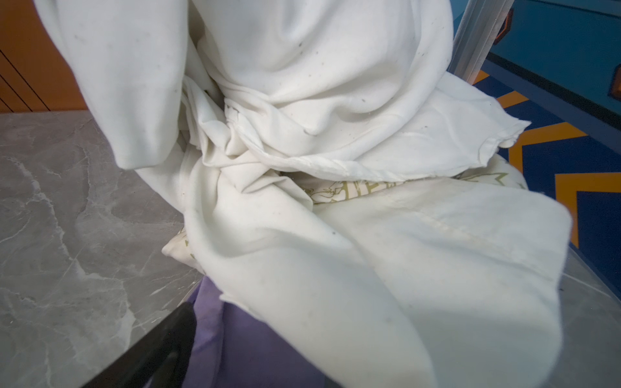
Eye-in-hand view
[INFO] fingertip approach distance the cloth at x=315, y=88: 6.9 cm
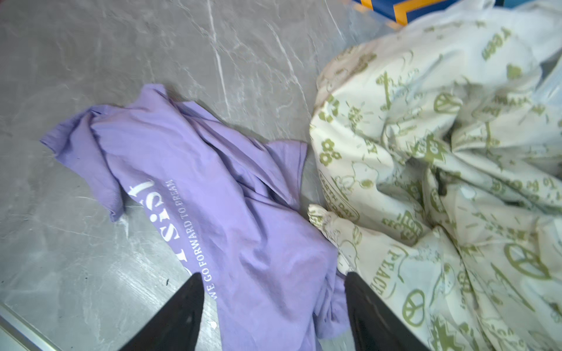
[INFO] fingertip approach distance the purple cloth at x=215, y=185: 18.0 cm
